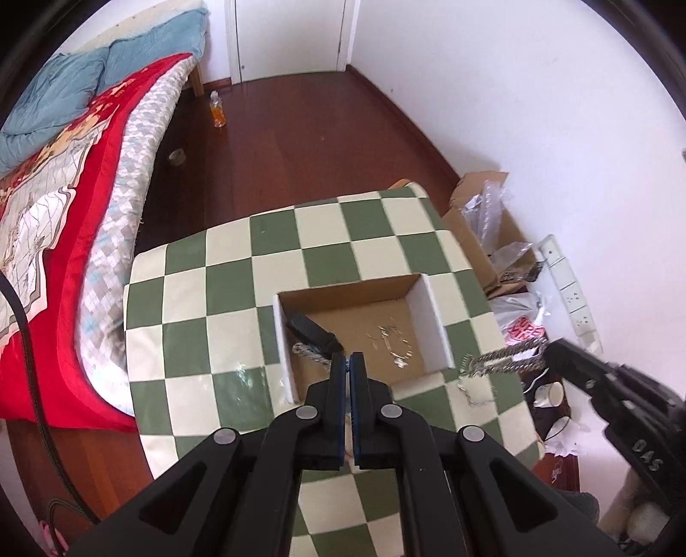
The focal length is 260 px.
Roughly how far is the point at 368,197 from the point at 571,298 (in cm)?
76.9

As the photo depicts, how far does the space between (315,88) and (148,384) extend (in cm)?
195.3

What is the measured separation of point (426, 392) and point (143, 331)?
1.355 ft

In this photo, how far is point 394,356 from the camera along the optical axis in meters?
0.33

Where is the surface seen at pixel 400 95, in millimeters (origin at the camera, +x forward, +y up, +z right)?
(1216, 1150, 328)

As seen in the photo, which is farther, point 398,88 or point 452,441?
point 398,88

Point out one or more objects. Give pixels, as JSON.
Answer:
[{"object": "silver chain", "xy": [502, 362]}]

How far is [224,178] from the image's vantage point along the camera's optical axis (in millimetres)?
1005

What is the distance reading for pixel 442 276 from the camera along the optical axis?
1.287 feet

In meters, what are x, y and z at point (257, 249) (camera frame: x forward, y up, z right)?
(0.375, 0.062, -0.131)

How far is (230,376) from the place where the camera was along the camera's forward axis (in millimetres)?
300

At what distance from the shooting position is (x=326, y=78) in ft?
5.07

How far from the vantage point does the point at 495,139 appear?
0.77 meters

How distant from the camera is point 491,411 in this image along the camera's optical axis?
1.028 feet

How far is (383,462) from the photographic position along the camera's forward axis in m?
0.06

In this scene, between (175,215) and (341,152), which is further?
(341,152)

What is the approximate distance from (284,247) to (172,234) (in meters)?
0.78

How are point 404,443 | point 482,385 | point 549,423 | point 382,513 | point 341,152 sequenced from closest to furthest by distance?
1. point 404,443
2. point 382,513
3. point 482,385
4. point 549,423
5. point 341,152
